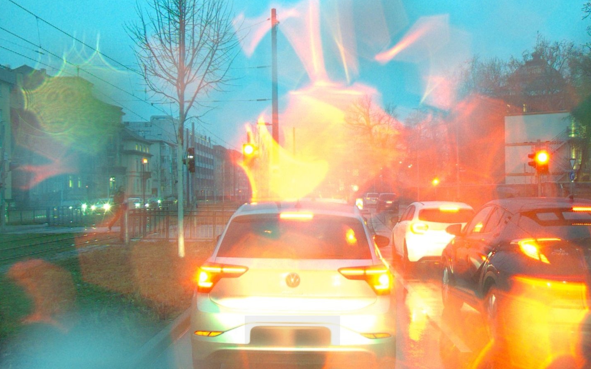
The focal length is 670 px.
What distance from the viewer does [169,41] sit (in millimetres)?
15027

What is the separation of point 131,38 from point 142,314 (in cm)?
839

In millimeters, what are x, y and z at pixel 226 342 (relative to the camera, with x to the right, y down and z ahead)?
(-523, 1151, 5126)

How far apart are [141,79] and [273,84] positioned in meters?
17.7

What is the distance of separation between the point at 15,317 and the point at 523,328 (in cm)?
608

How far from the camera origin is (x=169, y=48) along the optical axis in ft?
48.8

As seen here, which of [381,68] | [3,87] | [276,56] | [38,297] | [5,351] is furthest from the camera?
[3,87]

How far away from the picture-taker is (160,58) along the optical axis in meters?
14.3

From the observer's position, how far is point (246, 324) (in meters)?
5.05

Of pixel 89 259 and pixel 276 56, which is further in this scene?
pixel 276 56

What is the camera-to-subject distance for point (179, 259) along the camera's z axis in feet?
47.2

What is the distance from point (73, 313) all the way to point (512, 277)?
5.18 metres

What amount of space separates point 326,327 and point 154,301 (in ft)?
14.3

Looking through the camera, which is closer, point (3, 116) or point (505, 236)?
point (505, 236)

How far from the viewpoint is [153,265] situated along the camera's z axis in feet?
45.0

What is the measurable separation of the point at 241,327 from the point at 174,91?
1035 cm

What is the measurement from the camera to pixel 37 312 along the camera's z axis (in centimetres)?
824

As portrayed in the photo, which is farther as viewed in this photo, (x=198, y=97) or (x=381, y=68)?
(x=381, y=68)

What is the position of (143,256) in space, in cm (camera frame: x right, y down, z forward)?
(-356, 162, 1593)

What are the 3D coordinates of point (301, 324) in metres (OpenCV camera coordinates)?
(0.05, 1.02, 5.08)

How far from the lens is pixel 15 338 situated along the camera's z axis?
6.89 meters

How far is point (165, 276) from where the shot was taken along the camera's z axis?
11.8 meters

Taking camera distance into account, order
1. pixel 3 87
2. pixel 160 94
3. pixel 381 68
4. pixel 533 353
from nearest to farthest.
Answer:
pixel 533 353, pixel 160 94, pixel 381 68, pixel 3 87
